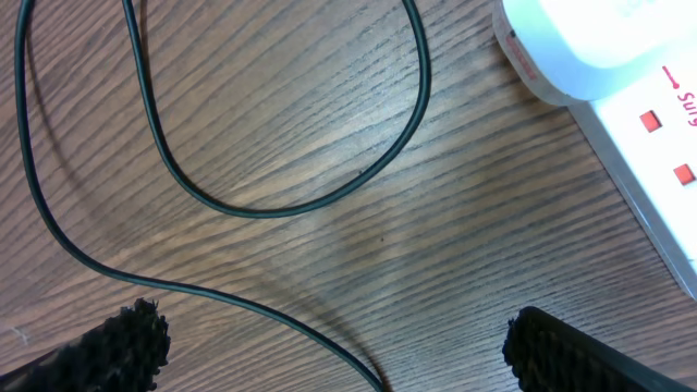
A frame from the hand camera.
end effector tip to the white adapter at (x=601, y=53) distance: 10.1 cm.
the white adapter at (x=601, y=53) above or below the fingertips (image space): Above.
